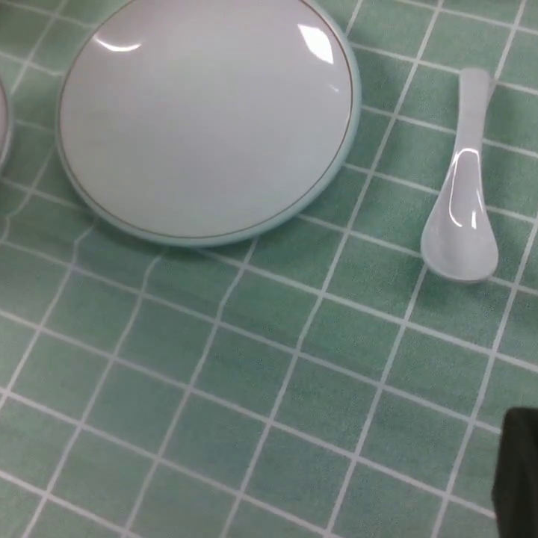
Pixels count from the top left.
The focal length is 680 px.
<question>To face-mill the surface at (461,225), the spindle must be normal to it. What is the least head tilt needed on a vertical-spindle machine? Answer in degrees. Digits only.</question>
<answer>16</answer>
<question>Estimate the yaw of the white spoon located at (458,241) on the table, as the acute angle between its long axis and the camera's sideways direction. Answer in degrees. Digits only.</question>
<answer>86</answer>
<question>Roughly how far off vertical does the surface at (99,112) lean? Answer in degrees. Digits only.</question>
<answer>82</answer>
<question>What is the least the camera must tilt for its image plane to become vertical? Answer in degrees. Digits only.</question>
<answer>69</answer>
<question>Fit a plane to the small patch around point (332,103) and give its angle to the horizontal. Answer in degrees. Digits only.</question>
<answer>19</answer>
